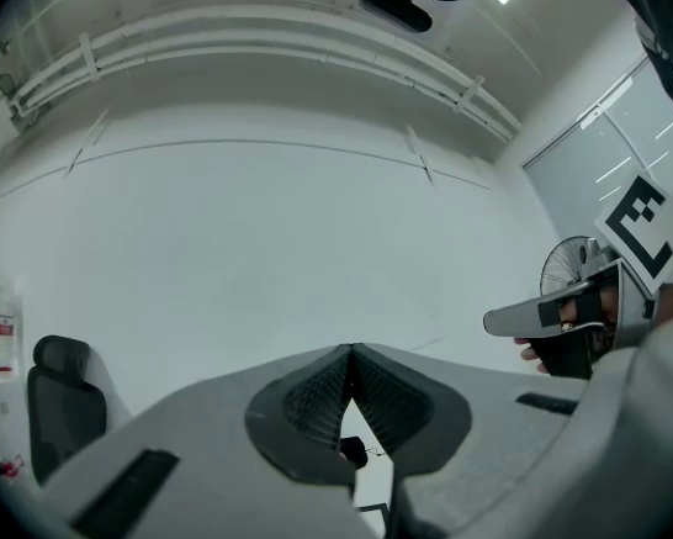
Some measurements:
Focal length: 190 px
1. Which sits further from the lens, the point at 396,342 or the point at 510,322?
The point at 396,342
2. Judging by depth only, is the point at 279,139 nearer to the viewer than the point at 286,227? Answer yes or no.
No
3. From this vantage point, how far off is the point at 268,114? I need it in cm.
About 96.6 centimetres
